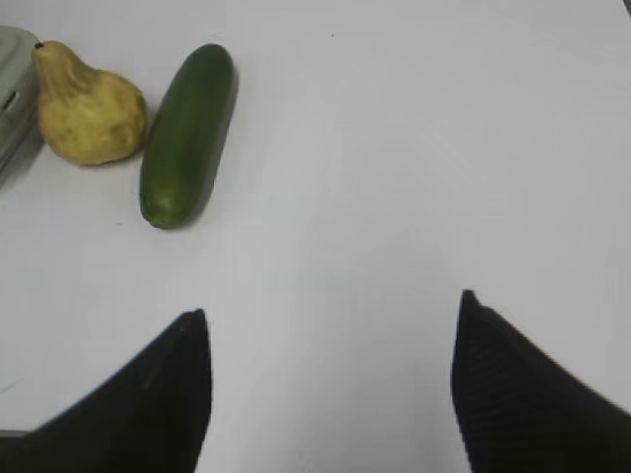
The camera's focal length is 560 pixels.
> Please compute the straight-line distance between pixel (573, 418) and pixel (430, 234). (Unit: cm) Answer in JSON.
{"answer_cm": 32.2}
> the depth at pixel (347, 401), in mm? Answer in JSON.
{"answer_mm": 329}
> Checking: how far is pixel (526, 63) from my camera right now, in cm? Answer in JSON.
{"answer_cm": 50.0}
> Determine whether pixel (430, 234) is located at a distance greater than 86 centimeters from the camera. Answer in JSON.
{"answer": false}
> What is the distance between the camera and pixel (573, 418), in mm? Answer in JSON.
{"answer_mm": 77}
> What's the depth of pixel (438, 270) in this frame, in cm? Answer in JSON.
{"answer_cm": 37.7}
